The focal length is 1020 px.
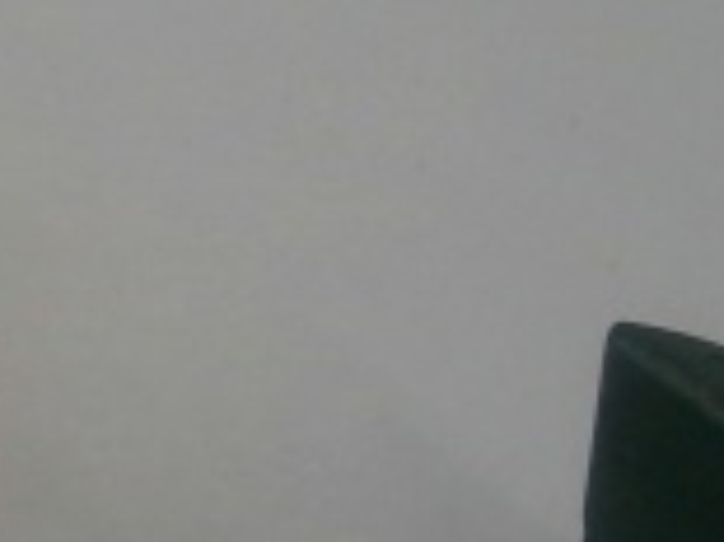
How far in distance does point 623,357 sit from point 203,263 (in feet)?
0.374

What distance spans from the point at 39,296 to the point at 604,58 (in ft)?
0.524

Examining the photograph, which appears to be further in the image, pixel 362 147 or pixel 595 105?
pixel 595 105

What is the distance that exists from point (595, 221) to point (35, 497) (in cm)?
13.1

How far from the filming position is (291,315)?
7.58 inches

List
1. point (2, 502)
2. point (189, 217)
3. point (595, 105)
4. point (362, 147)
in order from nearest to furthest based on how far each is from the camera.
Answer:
point (2, 502) → point (189, 217) → point (362, 147) → point (595, 105)

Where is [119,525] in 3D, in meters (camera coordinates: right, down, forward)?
(-0.038, 0.040, 0.154)

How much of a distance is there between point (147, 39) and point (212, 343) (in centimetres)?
10.2

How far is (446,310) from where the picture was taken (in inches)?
7.89

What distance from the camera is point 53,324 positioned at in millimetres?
181

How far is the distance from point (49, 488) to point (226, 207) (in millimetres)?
77

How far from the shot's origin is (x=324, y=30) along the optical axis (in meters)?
0.267

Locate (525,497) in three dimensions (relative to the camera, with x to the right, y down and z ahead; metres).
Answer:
(0.026, 0.037, 0.172)

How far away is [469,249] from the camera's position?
214mm

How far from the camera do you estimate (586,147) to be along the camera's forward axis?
24.5cm

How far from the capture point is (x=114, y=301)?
188 millimetres

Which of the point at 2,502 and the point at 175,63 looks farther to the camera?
the point at 175,63

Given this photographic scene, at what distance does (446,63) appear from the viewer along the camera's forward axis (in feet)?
0.865

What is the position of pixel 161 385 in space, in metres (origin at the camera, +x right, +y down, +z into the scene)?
(-0.035, 0.020, 0.175)

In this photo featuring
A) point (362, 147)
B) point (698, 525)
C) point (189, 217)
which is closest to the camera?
point (698, 525)

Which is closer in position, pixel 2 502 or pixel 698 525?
pixel 698 525

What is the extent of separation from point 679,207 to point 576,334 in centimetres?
4.9

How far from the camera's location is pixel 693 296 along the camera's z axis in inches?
8.42
